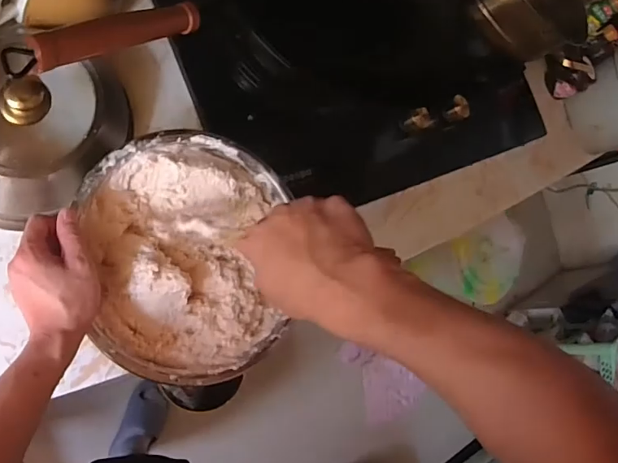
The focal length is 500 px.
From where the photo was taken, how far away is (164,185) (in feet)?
1.550

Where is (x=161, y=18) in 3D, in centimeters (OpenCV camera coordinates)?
(-11.6, -18.3, 38.6)

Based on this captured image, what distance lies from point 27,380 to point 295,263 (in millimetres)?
217

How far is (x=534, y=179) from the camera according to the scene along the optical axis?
83.0 centimetres

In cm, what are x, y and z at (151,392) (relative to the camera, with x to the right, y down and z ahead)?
(-37.0, 40.0, 114.5)

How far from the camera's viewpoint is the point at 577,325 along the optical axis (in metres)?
1.118

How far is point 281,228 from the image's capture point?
357 millimetres

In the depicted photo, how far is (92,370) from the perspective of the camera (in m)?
0.481

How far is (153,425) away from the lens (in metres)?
1.107

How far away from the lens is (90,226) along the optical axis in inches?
17.23

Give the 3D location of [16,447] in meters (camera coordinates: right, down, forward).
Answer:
(-0.205, 0.165, 0.299)

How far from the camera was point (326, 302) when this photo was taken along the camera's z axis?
32.1 centimetres

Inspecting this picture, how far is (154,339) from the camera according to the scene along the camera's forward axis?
46.1cm
